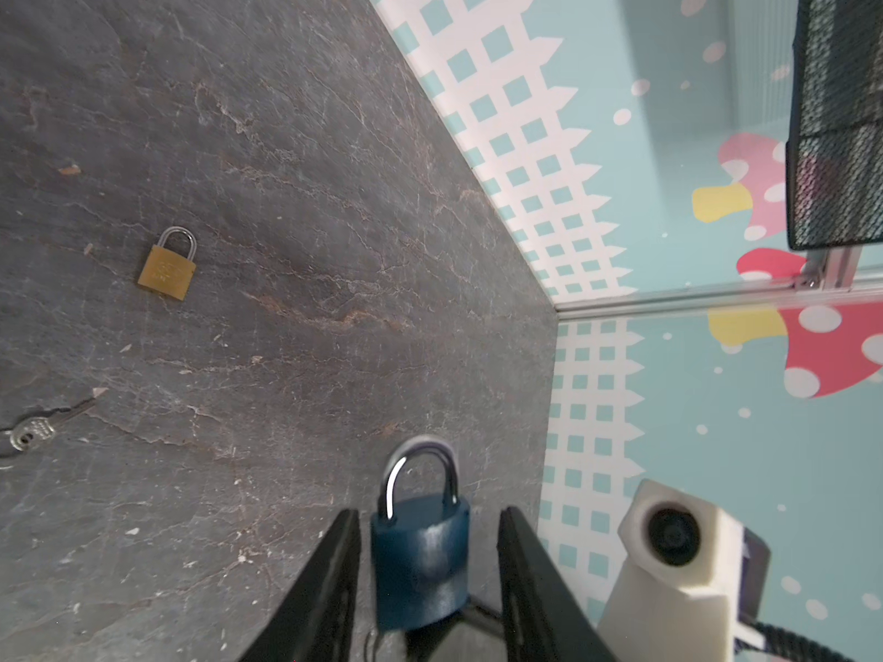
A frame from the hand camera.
(1) In this photo, which way should my eyes move to go from the brass padlock @ column 167, row 272 to the blue-bodied padlock @ column 421, row 527, right or left?
Solution: right
(2) From the camera's view, to catch the blue-bodied padlock @ column 421, row 527 before it topples sideways into the brass padlock @ column 167, row 272, put the support on its left or right side?
Solution: left
